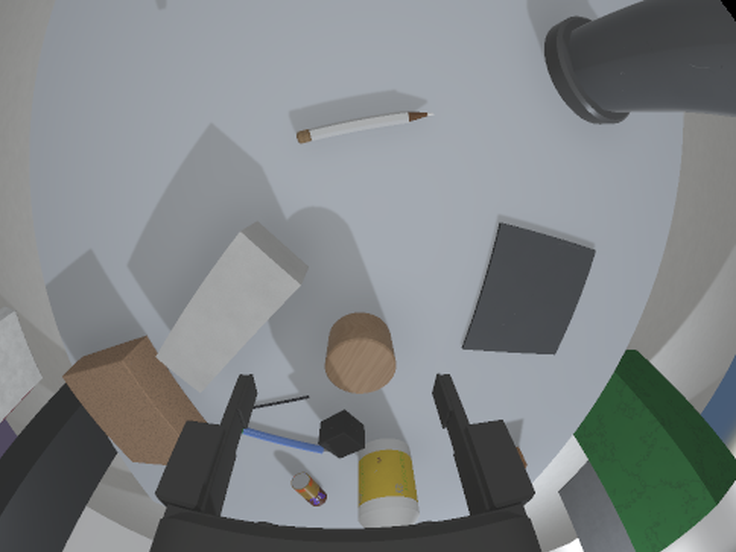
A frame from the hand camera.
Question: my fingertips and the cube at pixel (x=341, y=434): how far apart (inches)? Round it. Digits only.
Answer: 6

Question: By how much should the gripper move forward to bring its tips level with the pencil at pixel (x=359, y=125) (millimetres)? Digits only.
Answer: 99

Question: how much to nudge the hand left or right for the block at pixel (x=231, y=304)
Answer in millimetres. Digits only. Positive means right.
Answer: -73

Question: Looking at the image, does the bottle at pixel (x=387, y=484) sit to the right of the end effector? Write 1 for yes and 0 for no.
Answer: 1

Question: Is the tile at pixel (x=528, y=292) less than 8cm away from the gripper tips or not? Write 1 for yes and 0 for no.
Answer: 0

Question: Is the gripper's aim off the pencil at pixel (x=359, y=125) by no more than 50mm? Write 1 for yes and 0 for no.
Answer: 0

